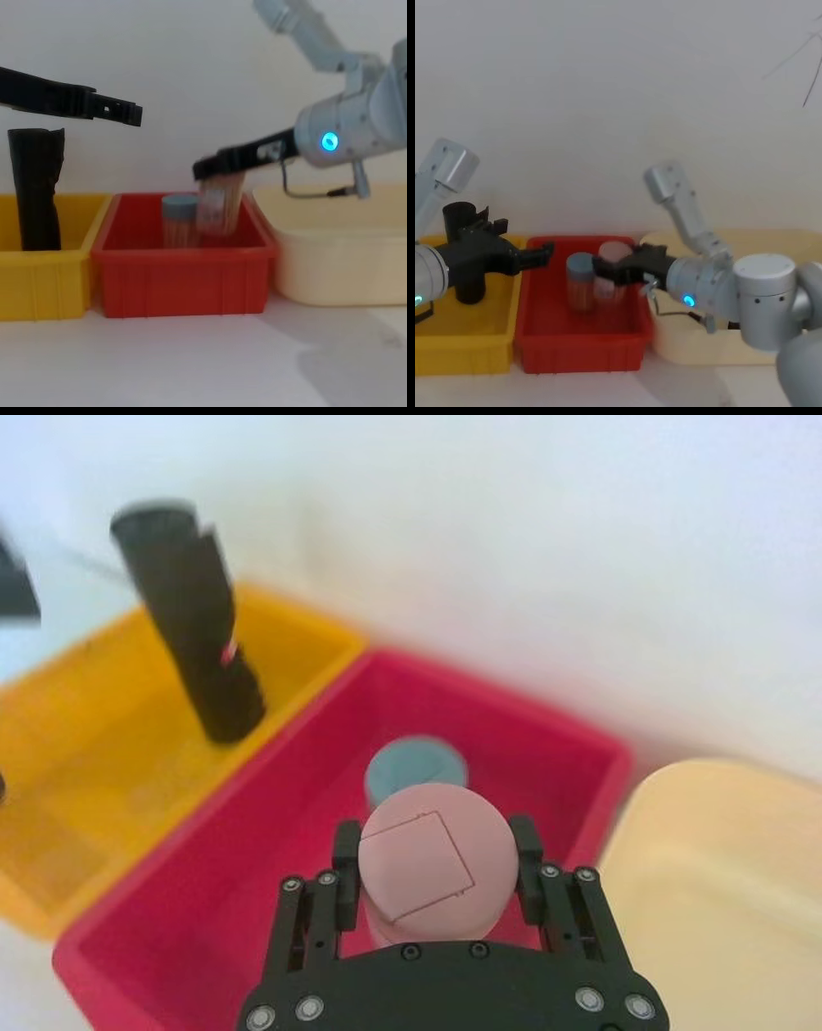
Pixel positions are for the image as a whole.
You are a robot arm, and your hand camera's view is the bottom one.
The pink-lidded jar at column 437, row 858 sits 15.0 cm from the camera.
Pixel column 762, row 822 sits 26.9 cm from the camera.
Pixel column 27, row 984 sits 25.3 cm from the camera.
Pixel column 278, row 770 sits 29.2 cm from the camera.
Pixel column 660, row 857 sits 27.8 cm from the camera.
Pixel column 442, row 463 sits 28.0 cm from the camera.
